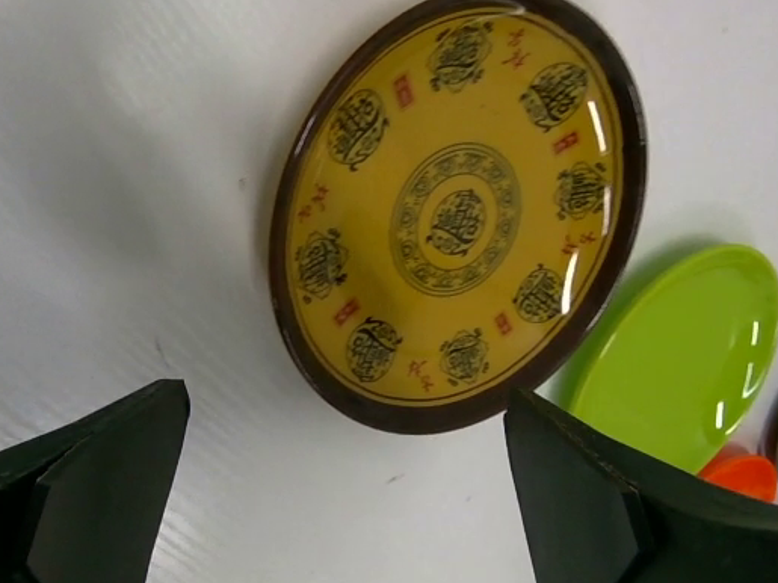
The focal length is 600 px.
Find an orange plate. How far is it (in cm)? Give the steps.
Position in the image: (458, 206)
Endpoints: (344, 411), (570, 4)
Apparent size = sqrt((570 - 344)**2 + (411 - 4)**2) = 466 px
True size ~ 14.6 cm
Distance = focal length * true size / apparent size = 600 * 14.6 / 466 = 18.8 cm
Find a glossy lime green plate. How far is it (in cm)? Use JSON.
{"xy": [673, 378], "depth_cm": 31.3}
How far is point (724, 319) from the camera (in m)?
0.309
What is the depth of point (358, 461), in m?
0.236
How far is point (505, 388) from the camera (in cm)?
23.9
